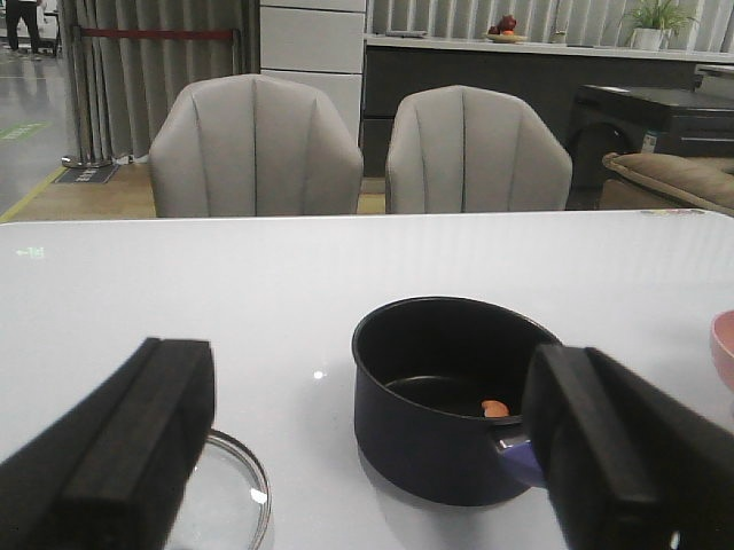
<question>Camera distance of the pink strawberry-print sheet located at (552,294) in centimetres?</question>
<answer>no pink strawberry-print sheet in view</answer>
